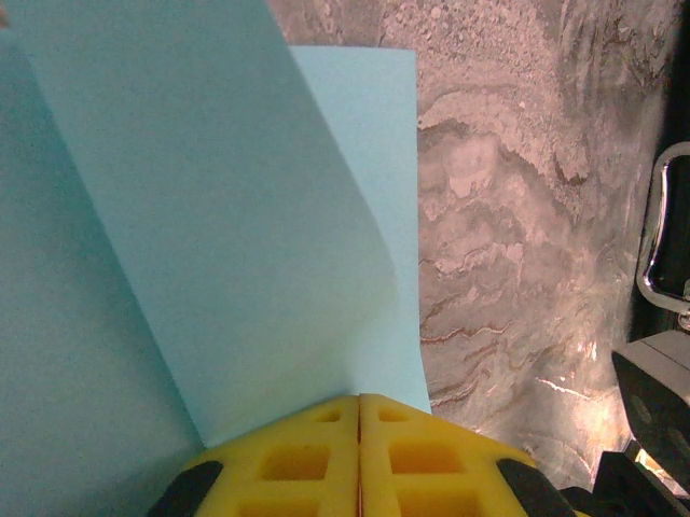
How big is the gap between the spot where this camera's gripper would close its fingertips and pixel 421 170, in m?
0.057

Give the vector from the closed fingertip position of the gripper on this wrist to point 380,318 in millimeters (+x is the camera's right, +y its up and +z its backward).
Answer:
(5, 22, -1)

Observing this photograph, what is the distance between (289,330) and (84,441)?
3.3 cm

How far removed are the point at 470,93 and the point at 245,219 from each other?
7.1 cm

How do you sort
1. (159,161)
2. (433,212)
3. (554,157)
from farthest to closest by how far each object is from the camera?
(554,157) > (433,212) > (159,161)

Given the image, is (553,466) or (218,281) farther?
(553,466)

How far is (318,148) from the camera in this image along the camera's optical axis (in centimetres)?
7.3

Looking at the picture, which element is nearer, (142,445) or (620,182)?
(142,445)

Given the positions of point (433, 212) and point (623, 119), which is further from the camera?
point (623, 119)

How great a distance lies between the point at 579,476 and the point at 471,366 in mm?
214

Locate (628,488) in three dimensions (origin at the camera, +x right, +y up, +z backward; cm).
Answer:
(10.8, -9.0, -16.3)

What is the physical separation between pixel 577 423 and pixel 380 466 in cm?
23.5

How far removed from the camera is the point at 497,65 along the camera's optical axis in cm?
11.2

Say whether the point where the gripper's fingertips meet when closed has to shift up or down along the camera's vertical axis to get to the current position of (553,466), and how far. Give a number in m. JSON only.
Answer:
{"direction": "down", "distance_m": 0.078}

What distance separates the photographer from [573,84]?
149 millimetres

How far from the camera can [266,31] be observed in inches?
2.48

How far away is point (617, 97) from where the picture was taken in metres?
0.186

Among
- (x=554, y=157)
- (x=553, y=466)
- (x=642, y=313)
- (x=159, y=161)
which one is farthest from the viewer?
(x=642, y=313)

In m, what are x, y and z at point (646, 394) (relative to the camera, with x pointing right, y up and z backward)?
(0.098, -0.045, -0.138)

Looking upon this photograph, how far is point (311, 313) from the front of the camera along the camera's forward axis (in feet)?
0.255

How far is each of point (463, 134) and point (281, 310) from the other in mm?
66

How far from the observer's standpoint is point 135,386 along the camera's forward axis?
60 mm

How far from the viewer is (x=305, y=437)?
71 millimetres

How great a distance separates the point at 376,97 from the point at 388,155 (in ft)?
0.038

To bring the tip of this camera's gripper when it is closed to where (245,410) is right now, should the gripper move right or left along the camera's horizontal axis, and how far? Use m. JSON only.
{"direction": "left", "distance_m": 0.019}

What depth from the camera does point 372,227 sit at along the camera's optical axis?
8.6 cm

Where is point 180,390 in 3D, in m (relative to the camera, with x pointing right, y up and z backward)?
(-0.026, -0.020, -0.065)
